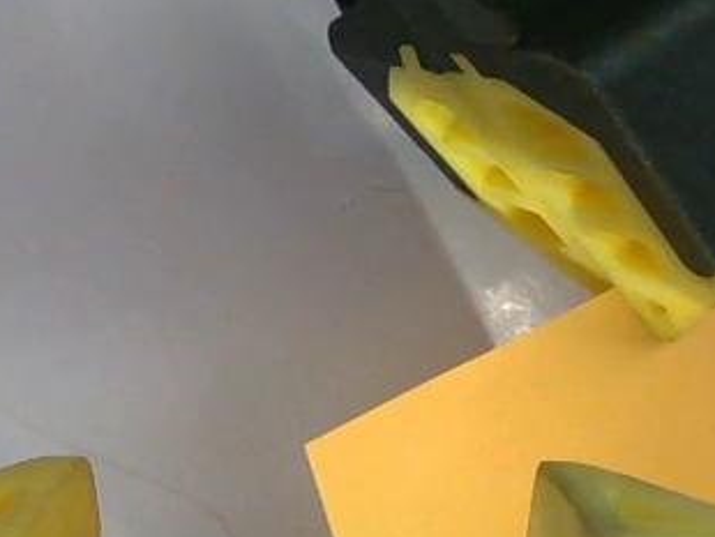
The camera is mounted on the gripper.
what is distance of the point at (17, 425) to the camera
I'd say 151 mm.

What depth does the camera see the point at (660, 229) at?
It's 104 mm away.

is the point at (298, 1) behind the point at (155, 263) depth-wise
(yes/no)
Yes.

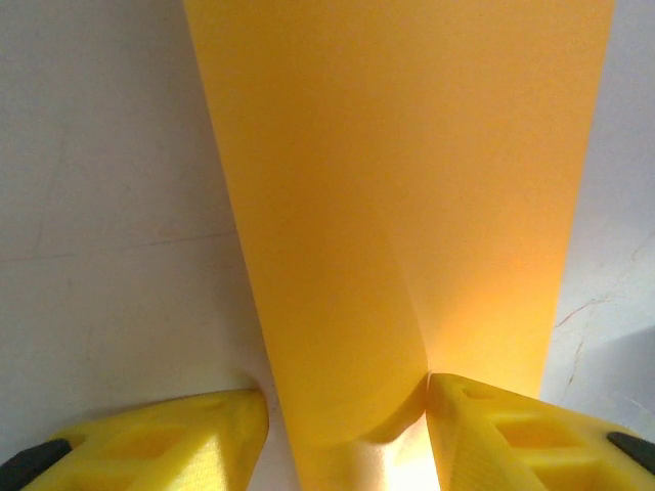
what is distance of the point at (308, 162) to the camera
I'd say 71 mm.

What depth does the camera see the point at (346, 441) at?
It's 103 mm away.

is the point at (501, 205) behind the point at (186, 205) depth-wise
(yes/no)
Yes.

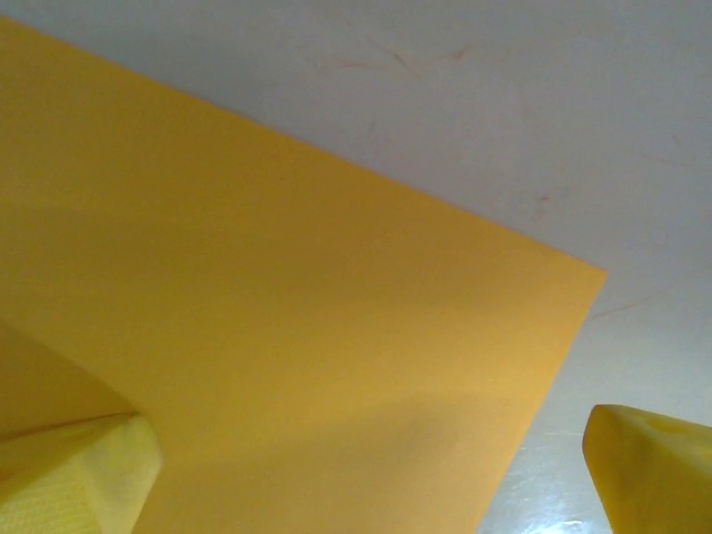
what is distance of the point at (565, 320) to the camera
I'd say 125 mm.

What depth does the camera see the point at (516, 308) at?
It's 116 mm away.

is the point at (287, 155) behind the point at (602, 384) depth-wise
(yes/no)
No.

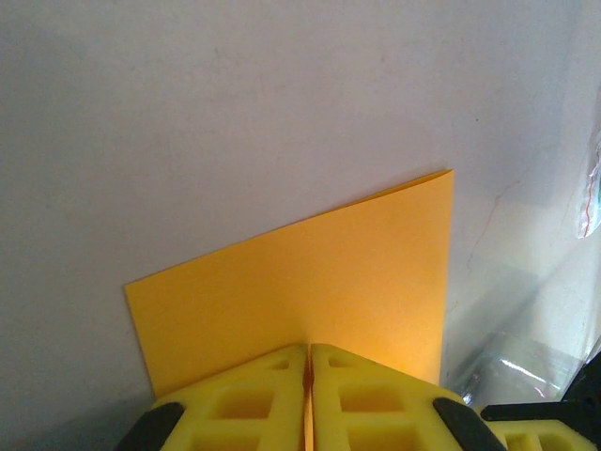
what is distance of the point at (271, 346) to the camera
I'd say 86 mm.

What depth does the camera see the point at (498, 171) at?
It's 142 mm away.

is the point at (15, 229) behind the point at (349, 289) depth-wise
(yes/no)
No.

